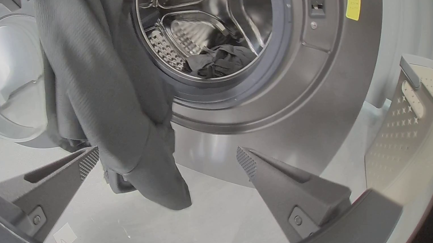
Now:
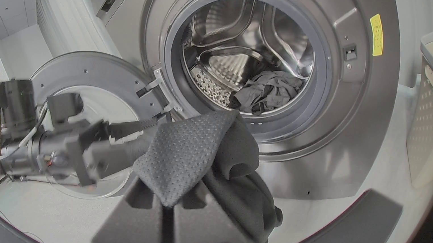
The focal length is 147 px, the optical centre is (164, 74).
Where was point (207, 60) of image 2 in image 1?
[169, 24]
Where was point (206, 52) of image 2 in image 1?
[169, 15]
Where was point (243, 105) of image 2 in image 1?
[193, 71]
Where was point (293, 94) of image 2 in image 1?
[246, 63]
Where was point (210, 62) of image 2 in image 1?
[171, 27]
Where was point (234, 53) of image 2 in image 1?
[196, 20]
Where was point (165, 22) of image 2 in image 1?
out of view
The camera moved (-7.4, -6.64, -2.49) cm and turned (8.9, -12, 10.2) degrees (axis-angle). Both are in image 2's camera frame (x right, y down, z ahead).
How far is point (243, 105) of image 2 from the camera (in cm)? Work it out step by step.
Same point in image 1: (193, 71)
Lens distortion: too large to triangulate
Depth by eye ≈ 40.4 cm
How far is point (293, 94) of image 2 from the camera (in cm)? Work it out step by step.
Same point in image 1: (246, 63)
Lens distortion: too large to triangulate
Depth by eye ≈ 30.4 cm
